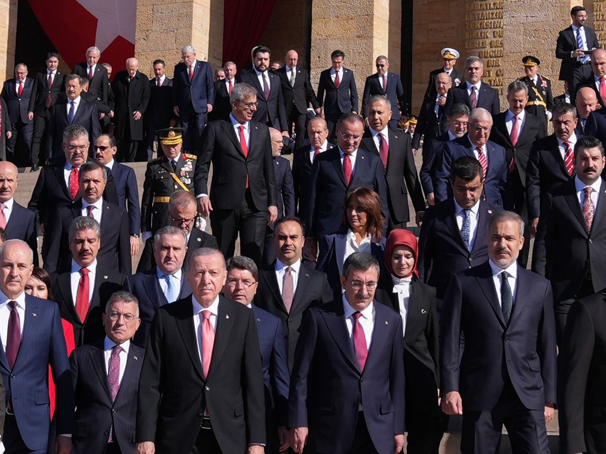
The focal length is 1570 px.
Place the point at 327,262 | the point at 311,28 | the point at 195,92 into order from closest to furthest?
1. the point at 327,262
2. the point at 195,92
3. the point at 311,28

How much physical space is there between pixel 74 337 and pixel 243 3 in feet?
46.8

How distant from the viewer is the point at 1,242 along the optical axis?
296 inches

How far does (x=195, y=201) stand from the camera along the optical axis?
9.30 meters

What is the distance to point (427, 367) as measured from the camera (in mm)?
7348

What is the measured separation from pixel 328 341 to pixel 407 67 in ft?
57.6

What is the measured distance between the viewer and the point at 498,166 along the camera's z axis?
10379mm

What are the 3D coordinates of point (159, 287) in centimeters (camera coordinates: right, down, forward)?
(-71, 30, 787)

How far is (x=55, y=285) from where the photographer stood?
8362 millimetres

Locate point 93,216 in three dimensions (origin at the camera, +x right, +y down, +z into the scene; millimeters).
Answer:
(-1231, -62, 9279)

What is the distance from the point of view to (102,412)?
23.4 feet

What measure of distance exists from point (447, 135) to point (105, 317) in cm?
389

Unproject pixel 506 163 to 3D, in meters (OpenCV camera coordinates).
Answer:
(1.41, -0.44, 10.83)

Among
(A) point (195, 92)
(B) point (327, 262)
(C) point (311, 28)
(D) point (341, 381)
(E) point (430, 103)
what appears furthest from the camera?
(C) point (311, 28)

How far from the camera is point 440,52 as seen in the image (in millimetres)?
23240

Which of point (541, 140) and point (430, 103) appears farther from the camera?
point (430, 103)

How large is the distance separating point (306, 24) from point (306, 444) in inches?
713

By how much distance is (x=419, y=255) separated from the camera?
838 centimetres

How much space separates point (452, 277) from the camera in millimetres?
7398

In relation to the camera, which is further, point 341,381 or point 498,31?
point 498,31

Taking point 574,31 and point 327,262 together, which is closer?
point 327,262

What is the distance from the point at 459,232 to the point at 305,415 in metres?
1.61

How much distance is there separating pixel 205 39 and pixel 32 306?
13282mm
